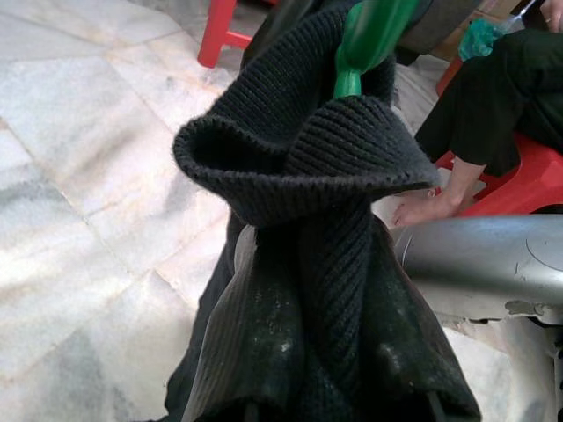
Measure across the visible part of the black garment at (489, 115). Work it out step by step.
True size ≈ 25.3 cm
Opposite edges: (489, 55), (489, 163)
Size in pixels = 163 - 55 = 108 px
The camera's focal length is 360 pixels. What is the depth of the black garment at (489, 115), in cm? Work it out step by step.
Distance from the camera = focal length · true size / size in pixels = 360 · 25.3 / 108 = 84.3 cm
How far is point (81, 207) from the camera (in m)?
0.822
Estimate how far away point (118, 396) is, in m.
0.684
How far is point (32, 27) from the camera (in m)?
1.029
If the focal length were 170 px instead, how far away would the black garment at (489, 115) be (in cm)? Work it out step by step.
Distance from the camera = focal length · true size / size in pixels = 170 · 25.3 / 108 = 39.8 cm
